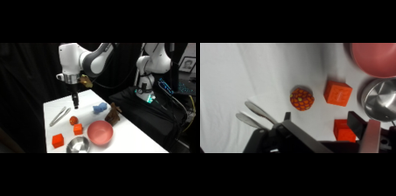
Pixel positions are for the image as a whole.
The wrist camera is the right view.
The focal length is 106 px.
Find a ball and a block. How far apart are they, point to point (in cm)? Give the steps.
Ball: pixel (301, 98), depth ≈ 30.2 cm
Block: pixel (337, 93), depth ≈ 28.9 cm
Gap in the image plane ≈ 9.9 cm
Depth gap = 30.2 - 28.9 = 1.3 cm
Distance = sqrt(gap in the image plane^2 + depth gap^2) = sqrt(9.9^2 + 1.3^2) = 10.0 cm
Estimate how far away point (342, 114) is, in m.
0.368
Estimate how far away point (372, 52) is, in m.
0.285
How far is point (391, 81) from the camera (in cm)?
31.0
